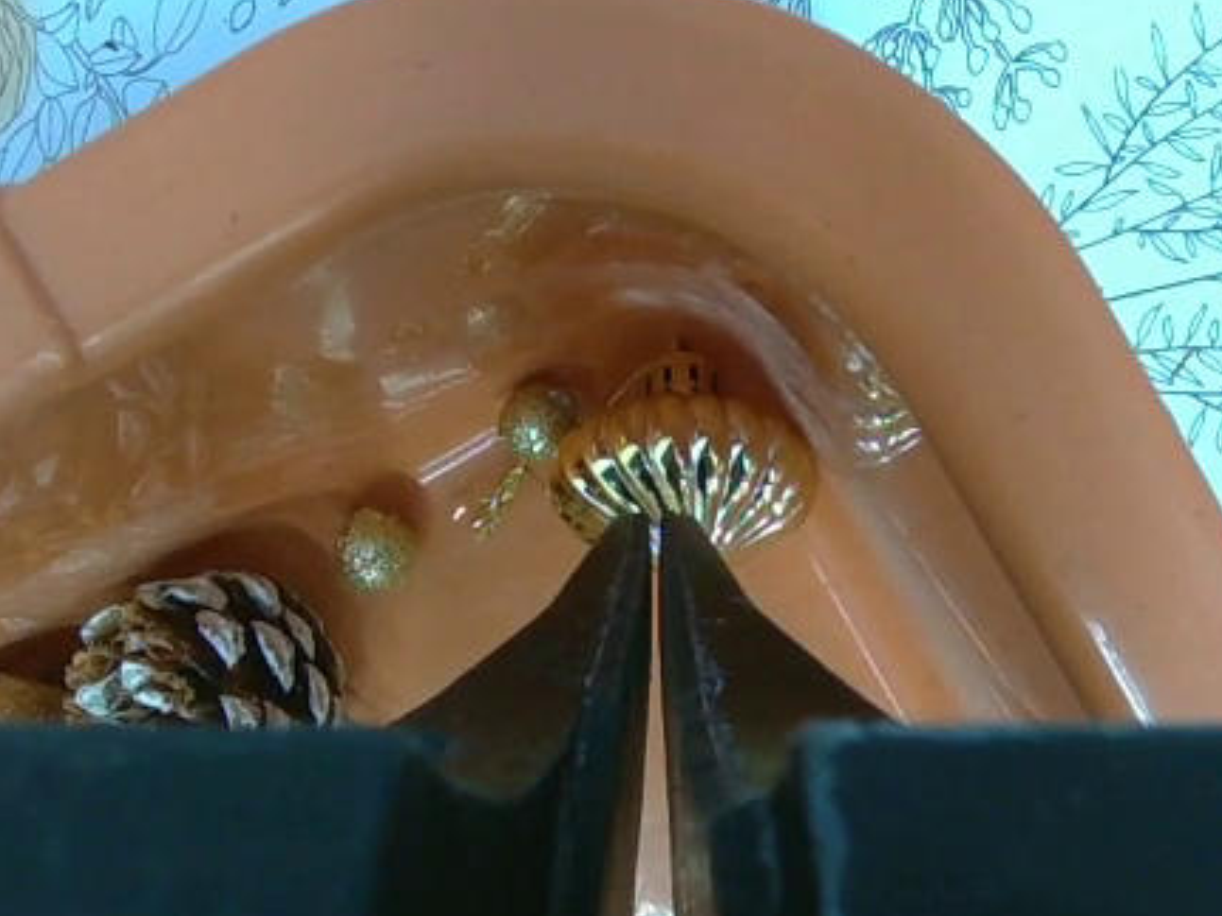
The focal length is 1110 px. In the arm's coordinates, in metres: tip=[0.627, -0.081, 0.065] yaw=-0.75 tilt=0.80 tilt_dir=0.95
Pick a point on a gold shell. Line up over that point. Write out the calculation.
Gold shell: pixel (710, 460)
Spot straight below the gripper: (647, 548)
Gap right in the picture ≈ 0.008 m
Gap up in the picture ≈ 0.012 m
Picture right, in the arm's axes = (cos(yaw), sin(yaw)) = (cos(-0.75), sin(-0.75)) = (0.732, -0.682)
Picture up, in the arm's axes = (-sin(yaw), cos(yaw)) = (0.682, 0.732)
Move = gap right × picture right + gap up × picture up = 0.008 × (0.732, -0.682) + 0.012 × (0.682, 0.732) = (0.014, 0.003) m
Target = tip + move = (0.627, -0.081) + (0.014, 0.003) = (0.641, -0.078) m
Length of the move = √(0.014² + 0.003²) = 0.014 m
Already lined up (within 0.02 m)? 0.014 < 0.02, so yes
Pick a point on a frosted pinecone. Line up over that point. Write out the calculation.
Frosted pinecone: pixel (225, 648)
Spot straight below the gripper: (647, 548)
Gap right in the picture ≈ -0.072 m
Gap up in the picture ≈ -0.022 m
Picture right, in the arm's axes = (cos(yaw), sin(yaw)) = (cos(-0.75), sin(-0.75)) = (0.732, -0.682)
Picture up, in the arm's axes = (-sin(yaw), cos(yaw)) = (0.682, 0.732)
Move = gap right × picture right + gap up × picture up = -0.072 × (0.732, -0.682) + (-0.022) × (0.682, 0.732) = (-0.068, 0.033) m
Target = tip + move = (0.627, -0.081) + (-0.068, 0.033) = (0.559, -0.048) m
Length of the move = √((-0.068)² + 0.033²) = 0.076 m
Already lined up (within 0.02 m)? 0.076 ≥ 0.02, so no
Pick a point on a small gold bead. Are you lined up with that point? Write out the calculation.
Small gold bead: pixel (375, 548)
Spot straight below the gripper: (647, 548)
Gap right in the picture ≈ -0.050 m
Gap up in the picture ≈ -0.007 m
Picture right, in the arm's axes = (cos(yaw), sin(yaw)) = (cos(-0.75), sin(-0.75)) = (0.732, -0.682)
Picture up, in the arm's axes = (-sin(yaw), cos(yaw)) = (0.682, 0.732)
Move = gap right × picture right + gap up × picture up = -0.050 × (0.732, -0.682) + (-0.007) × (0.682, 0.732) = (-0.041, 0.029) m
Target = tip + move = (0.627, -0.081) + (-0.041, 0.029) = (0.586, -0.052) m
Length of the move = √((-0.041)² + 0.029²) = 0.050 m
Lined up (within 0.02 m)? 0.050 ≥ 0.02, so no
